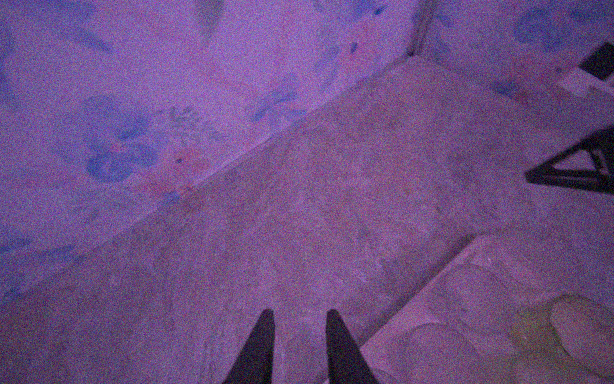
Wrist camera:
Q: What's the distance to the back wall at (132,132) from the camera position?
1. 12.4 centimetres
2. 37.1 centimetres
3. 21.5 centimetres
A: 2
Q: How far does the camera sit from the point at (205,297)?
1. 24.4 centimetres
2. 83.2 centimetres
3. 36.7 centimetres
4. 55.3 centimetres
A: 3
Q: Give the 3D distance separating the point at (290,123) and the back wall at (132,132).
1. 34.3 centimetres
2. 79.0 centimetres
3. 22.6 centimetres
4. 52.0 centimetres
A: 1
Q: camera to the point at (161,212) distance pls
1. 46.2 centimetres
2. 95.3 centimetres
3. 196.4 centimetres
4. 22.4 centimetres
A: 1
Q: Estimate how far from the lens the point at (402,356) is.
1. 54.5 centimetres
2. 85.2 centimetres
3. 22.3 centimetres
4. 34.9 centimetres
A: 3
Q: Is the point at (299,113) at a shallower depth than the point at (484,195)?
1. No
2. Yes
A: 1
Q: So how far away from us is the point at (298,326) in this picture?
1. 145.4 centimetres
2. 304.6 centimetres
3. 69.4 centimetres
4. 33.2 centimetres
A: 4
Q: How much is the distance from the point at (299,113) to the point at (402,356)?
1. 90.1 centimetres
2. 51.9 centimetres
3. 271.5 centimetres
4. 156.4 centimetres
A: 2
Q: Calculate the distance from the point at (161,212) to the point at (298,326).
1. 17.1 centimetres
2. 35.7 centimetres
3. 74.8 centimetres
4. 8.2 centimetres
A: 2
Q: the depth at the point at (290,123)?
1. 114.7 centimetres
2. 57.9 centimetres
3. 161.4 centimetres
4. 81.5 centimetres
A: 2
